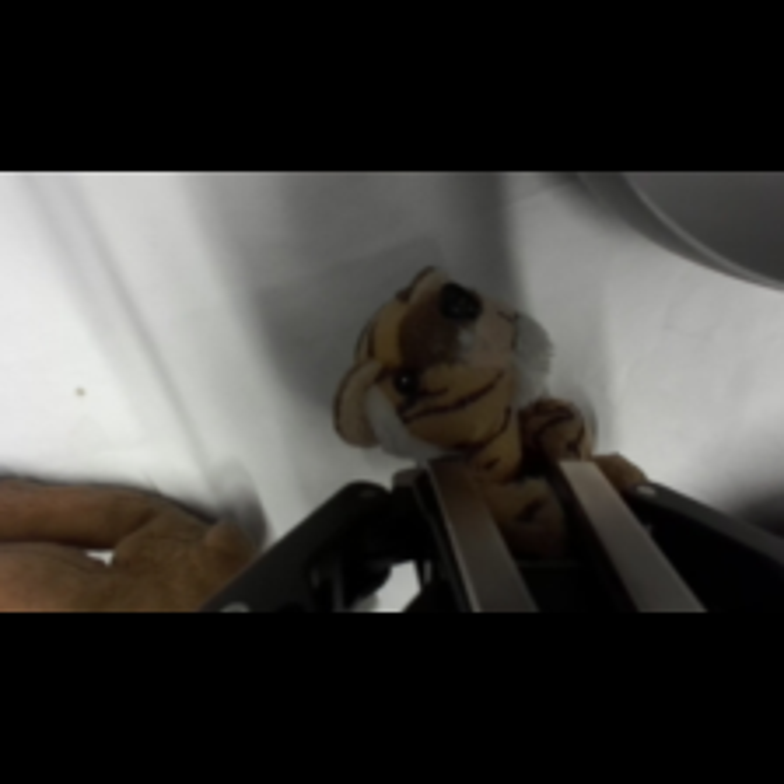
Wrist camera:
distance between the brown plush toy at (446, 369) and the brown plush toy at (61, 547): 0.150 m
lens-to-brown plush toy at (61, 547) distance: 0.150 m
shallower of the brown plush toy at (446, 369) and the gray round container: the brown plush toy
